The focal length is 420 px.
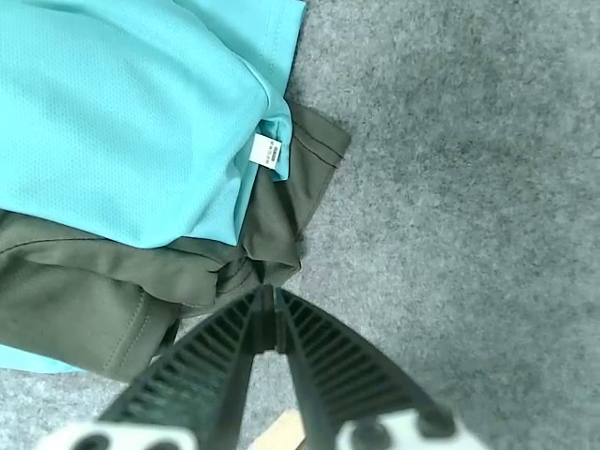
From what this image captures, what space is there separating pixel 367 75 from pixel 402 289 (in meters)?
0.111

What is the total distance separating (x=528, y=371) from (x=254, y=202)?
0.171m

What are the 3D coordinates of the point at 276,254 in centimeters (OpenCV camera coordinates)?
(-1.1, 1.4, 20.6)

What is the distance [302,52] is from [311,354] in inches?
6.25

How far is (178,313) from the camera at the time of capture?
21.5 centimetres

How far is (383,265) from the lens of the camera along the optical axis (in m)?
0.223

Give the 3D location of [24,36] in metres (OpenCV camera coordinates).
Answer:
(-0.104, -0.072, 0.159)

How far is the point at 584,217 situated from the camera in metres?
0.216

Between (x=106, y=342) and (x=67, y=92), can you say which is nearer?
(x=67, y=92)

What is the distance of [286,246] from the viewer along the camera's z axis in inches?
8.22

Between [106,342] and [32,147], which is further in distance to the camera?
[106,342]

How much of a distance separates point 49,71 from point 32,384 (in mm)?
184

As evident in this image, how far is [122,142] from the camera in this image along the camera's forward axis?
16.8 cm

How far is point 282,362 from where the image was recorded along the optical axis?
232 mm

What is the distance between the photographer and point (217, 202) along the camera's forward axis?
0.181 metres

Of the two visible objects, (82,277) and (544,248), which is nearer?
(82,277)

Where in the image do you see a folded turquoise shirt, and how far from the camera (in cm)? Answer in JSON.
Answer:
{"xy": [122, 122], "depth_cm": 16.9}

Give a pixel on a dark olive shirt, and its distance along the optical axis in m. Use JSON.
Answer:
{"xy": [84, 299], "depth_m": 0.186}

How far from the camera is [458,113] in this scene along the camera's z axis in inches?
8.26
